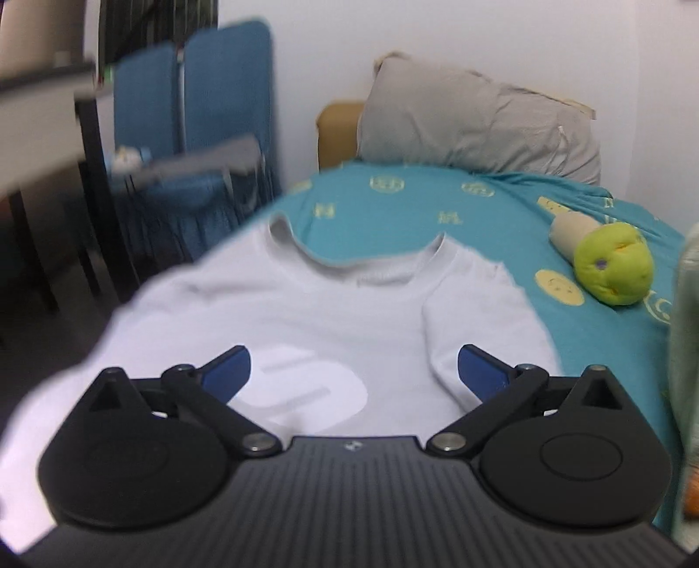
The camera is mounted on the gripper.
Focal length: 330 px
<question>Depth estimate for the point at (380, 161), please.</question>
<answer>82.0 cm.</answer>
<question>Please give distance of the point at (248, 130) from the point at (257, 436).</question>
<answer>113.1 cm.</answer>
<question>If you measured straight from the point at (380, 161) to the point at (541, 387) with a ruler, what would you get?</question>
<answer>81.0 cm.</answer>
